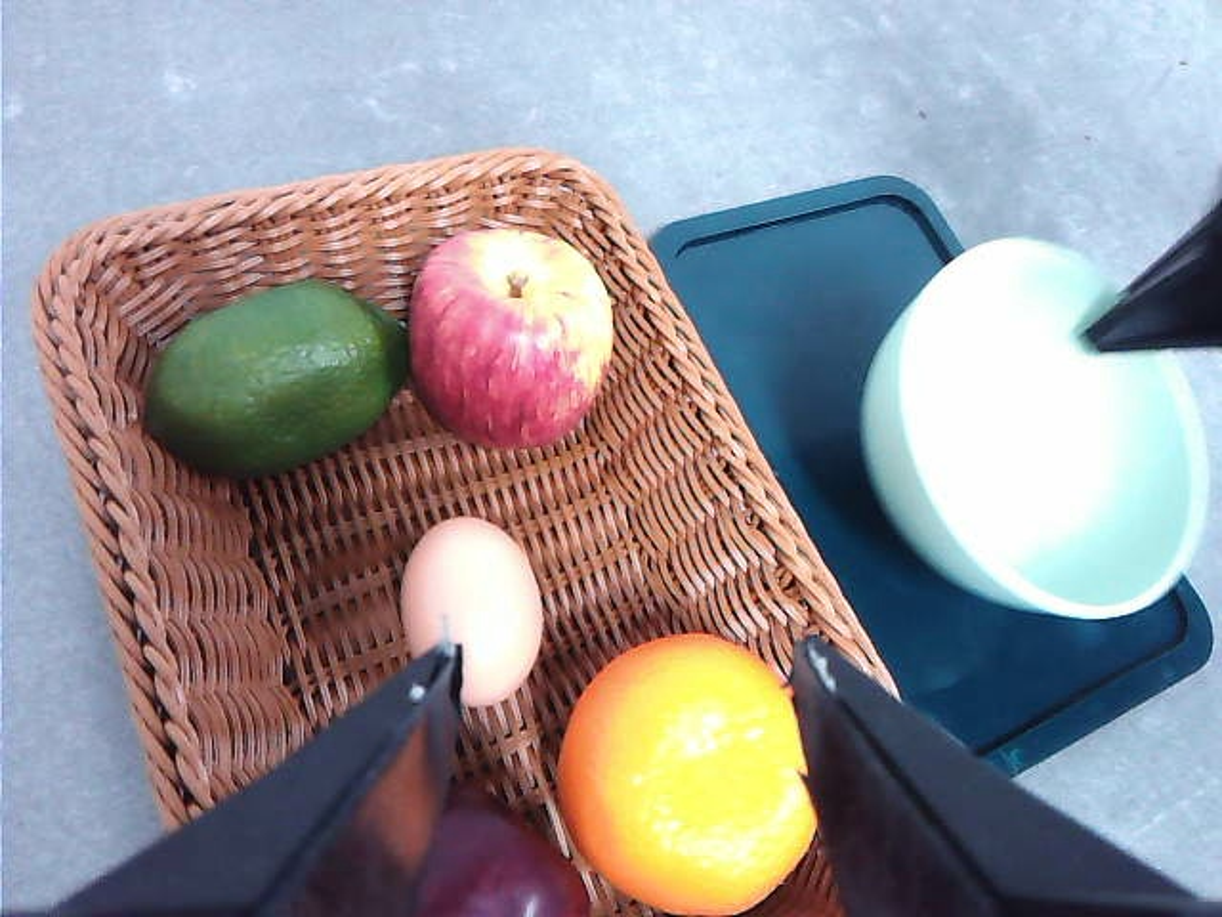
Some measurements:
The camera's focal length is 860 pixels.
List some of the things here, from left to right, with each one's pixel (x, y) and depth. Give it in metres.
brown wicker basket: [245, 619]; 0.274 m
green avocado: [272, 381]; 0.271 m
egg: [466, 581]; 0.267 m
dark purple fruit: [484, 860]; 0.219 m
red apple: [512, 329]; 0.276 m
orange fruit: [682, 767]; 0.239 m
dark blue tray: [793, 300]; 0.412 m

